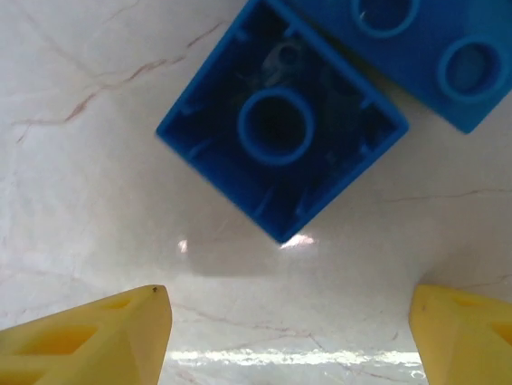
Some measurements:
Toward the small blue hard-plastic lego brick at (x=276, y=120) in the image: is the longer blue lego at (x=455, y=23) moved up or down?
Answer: down
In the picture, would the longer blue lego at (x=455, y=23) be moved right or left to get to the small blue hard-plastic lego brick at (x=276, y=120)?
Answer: left
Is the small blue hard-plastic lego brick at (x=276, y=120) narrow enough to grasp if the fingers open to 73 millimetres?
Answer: yes
